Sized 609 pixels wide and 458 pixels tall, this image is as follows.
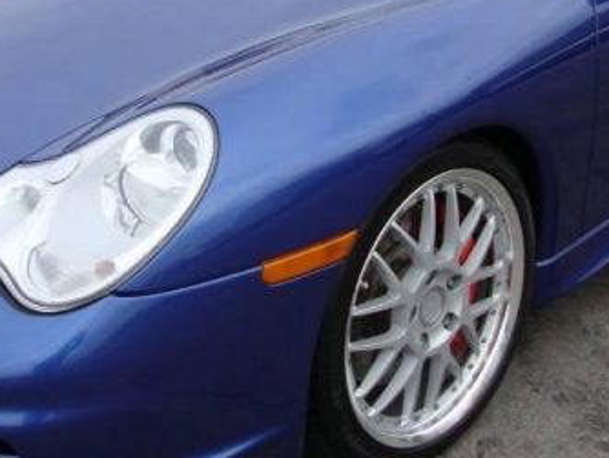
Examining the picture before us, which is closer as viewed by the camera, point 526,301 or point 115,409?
point 115,409

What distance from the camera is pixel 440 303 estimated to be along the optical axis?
2660mm

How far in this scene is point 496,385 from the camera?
286 centimetres

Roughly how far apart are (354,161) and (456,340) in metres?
0.63

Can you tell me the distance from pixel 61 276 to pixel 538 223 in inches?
47.2

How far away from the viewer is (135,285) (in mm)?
2077

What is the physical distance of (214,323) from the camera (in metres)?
2.15

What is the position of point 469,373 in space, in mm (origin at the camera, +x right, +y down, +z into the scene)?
(347, 301, 2793)

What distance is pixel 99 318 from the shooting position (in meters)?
2.05

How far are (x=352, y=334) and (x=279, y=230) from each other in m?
0.39

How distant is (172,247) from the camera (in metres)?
2.10

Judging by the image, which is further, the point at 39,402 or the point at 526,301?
the point at 526,301

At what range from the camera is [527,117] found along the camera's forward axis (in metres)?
2.69

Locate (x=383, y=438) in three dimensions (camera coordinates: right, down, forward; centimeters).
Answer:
(15, 40, 258)

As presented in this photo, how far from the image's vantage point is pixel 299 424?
2.37 meters

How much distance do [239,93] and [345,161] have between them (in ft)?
0.74

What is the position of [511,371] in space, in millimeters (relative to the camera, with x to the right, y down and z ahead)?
(481, 328, 3090)

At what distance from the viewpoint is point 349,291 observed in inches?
92.8

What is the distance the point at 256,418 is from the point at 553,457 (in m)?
0.79

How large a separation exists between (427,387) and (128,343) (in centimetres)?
84

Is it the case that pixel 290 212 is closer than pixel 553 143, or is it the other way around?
pixel 290 212
